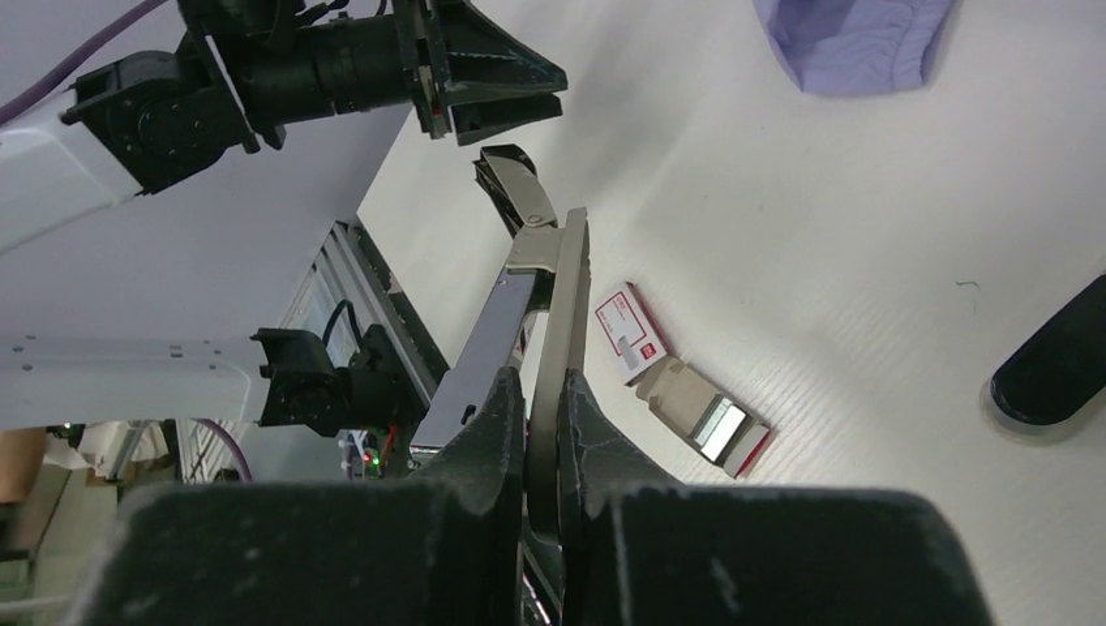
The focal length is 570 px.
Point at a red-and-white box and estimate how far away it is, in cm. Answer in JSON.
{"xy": [635, 344], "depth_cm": 39.9}
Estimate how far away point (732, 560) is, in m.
0.031
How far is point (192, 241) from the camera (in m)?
0.705
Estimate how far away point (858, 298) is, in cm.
31.9
